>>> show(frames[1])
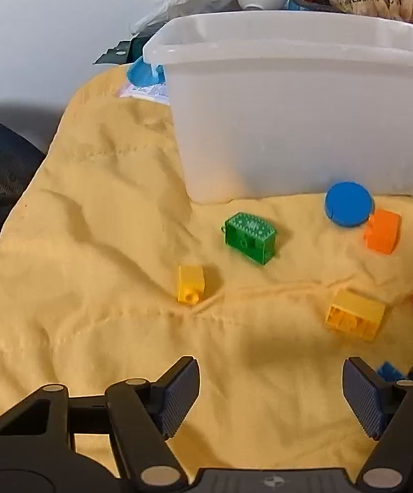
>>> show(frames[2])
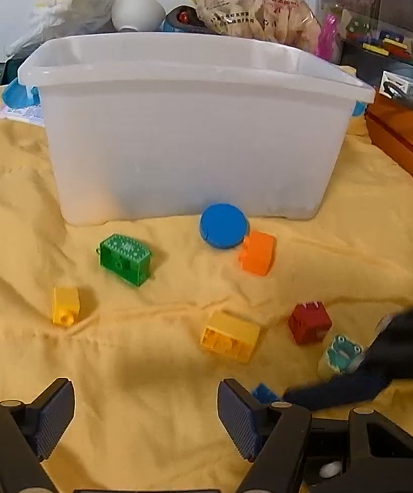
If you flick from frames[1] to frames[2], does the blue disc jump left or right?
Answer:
left
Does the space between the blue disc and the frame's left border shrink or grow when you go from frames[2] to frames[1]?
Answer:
grow
